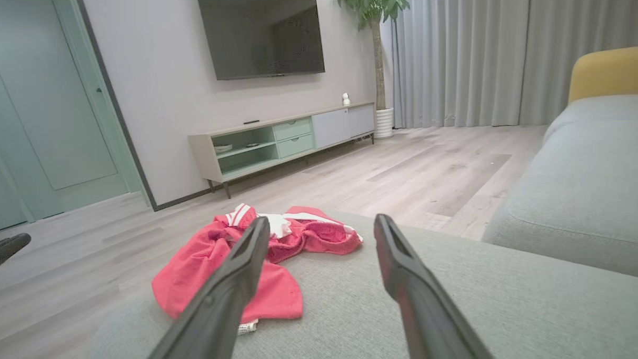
The wall TV at column 263, row 34 and the potted plant at column 376, row 14: which of them is farther from the lens?
[A] the wall TV
[B] the potted plant
B
Tell me how far into the scene the point at column 459, row 180 sits, measured from the camera.
[A] 165 centimetres
[B] 80 centimetres
A
90 centimetres — is the point at column 42, row 95 closer than that to the camera?
[A] Yes
[B] No
B
What's the camera's distance to the point at column 326, row 65?
[A] 303 centimetres
[B] 175 centimetres
A
For this image, determine the depth of the point at column 275, row 64.
[A] 2382 centimetres
[B] 1122 centimetres
[C] 529 centimetres
[D] 249 centimetres
D
